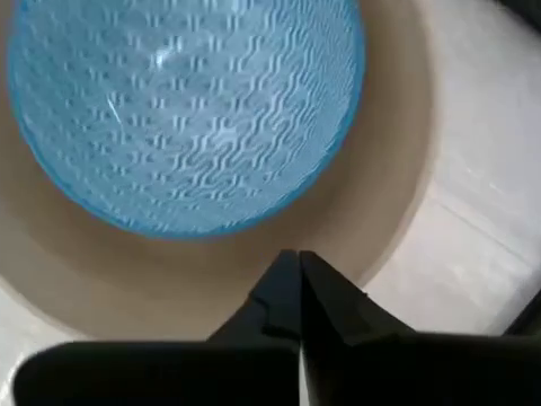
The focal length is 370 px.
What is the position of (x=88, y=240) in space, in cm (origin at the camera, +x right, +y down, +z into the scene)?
(-11.5, 2.4, 22.4)

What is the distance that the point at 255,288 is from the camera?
0.257 feet

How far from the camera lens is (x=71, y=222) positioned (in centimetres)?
22.3

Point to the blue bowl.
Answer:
(185, 113)

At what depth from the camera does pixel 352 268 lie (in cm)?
22.8

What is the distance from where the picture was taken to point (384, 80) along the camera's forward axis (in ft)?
0.710

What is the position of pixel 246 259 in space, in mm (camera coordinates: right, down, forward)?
(-15, 36, 227)

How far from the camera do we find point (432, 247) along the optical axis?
22.9 cm

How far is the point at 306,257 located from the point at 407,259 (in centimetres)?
15.1

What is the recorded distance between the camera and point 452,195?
225 mm

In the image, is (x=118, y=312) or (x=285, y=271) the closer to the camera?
(x=285, y=271)

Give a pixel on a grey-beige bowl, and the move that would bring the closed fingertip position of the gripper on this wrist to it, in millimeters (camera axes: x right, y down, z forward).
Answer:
[62,281], offset (-139, 31, 117)

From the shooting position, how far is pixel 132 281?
0.228 metres

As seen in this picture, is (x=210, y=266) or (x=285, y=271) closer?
(x=285, y=271)

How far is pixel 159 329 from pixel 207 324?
0.032m

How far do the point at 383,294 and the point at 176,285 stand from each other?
0.131 metres

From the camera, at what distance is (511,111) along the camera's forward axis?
220 mm

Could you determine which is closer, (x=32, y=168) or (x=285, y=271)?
(x=285, y=271)
